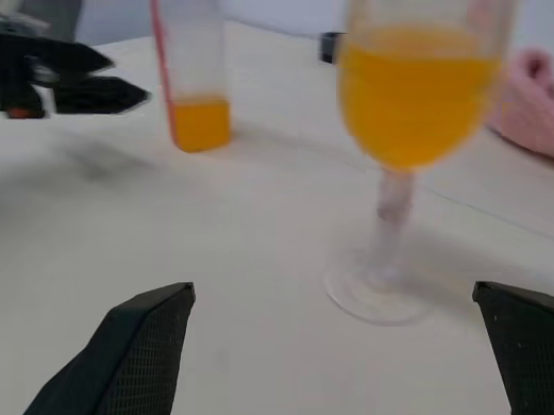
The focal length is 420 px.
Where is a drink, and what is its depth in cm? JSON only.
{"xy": [199, 117], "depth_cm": 37.8}
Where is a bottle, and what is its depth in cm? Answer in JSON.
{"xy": [187, 26], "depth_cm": 31.7}
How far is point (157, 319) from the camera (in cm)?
7.8
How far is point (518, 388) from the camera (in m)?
0.084
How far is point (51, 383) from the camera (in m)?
0.061
